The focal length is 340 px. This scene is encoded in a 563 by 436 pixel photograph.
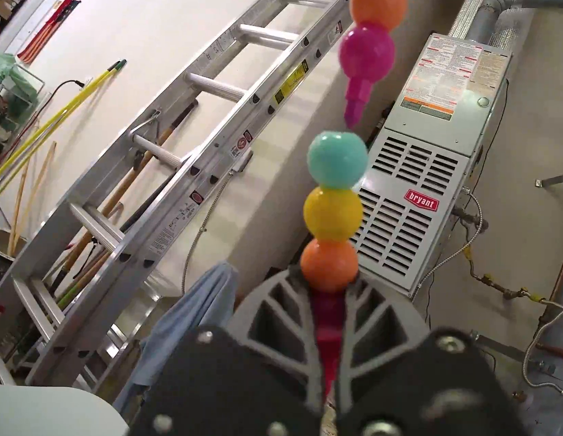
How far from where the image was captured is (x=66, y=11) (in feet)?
8.488

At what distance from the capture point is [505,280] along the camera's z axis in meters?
1.504

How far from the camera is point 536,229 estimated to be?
1510mm

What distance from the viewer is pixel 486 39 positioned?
120.0 centimetres

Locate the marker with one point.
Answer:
(333,209)

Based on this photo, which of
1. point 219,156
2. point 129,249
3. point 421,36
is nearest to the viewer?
point 129,249

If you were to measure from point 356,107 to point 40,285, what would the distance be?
131.2 centimetres

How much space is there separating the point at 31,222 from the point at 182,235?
3.626 ft

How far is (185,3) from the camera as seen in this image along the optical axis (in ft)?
6.165

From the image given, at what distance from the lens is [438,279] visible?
5.367 feet

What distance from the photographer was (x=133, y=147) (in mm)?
1189

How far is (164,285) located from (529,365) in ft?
4.617

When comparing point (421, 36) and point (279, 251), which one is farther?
point (421, 36)

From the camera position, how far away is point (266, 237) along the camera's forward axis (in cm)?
143.5

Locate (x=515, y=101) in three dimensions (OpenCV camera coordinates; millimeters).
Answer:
(1408, -691, 1723)

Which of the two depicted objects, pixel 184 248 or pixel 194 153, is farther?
pixel 184 248

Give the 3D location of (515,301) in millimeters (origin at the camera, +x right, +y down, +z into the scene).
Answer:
(1141, 436, 1476)

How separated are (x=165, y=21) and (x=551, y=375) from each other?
257.5cm
